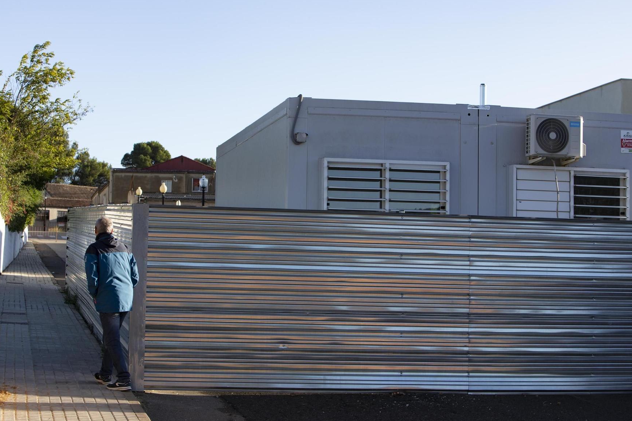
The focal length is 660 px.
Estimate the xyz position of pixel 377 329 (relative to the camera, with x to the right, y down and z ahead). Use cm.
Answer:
(65, 126, 698)

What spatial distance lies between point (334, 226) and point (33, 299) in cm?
947

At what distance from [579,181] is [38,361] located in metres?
7.55

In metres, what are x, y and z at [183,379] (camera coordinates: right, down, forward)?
(-1.33, 1.70, 6.61)

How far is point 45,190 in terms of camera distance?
1252 inches

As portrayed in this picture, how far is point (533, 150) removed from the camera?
29.4ft

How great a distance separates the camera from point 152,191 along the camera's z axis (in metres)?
61.5

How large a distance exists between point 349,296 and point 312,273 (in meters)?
0.46

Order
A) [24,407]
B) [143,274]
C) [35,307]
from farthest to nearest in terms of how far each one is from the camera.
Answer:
[35,307], [143,274], [24,407]

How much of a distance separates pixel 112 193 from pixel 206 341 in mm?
55849

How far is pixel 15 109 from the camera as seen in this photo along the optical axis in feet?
78.2

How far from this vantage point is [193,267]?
667 cm

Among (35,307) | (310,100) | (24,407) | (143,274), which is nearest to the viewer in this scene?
(24,407)

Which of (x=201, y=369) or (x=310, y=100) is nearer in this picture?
(x=201, y=369)

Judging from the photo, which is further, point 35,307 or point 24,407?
point 35,307

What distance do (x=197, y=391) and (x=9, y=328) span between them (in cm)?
477

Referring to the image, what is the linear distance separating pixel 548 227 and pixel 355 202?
2.49 m

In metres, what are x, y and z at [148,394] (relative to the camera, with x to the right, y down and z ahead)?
(-1.67, 1.84, 6.56)

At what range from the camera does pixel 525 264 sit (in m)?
7.30

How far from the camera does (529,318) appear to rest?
7261 mm

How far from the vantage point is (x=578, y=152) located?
8995mm

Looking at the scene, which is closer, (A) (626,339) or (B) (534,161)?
(A) (626,339)

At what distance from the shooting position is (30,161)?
21.9 m
